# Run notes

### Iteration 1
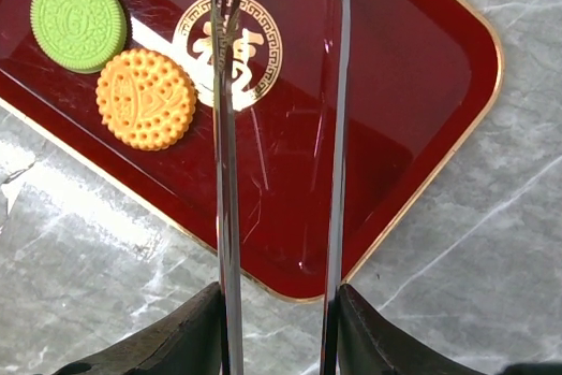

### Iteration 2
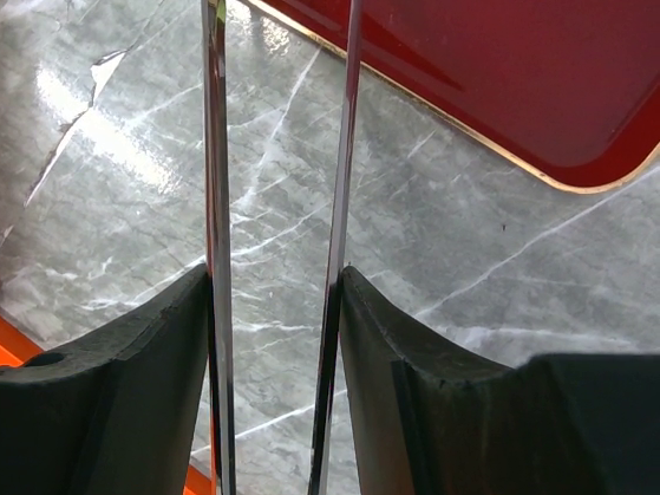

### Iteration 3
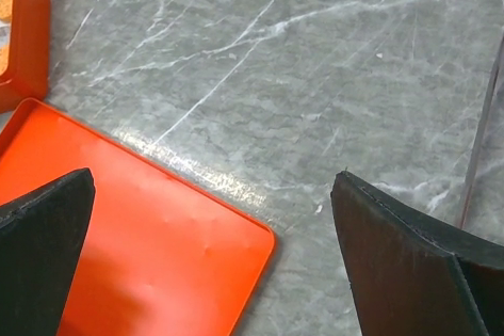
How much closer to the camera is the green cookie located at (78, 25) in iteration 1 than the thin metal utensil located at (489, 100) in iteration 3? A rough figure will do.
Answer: 6 inches
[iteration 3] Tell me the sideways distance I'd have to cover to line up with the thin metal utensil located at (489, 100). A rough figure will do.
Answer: Right 9 inches
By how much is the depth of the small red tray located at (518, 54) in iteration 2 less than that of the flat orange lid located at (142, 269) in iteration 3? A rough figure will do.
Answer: 7 inches
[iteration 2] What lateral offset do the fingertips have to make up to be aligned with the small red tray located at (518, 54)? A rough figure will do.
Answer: Right 4 inches
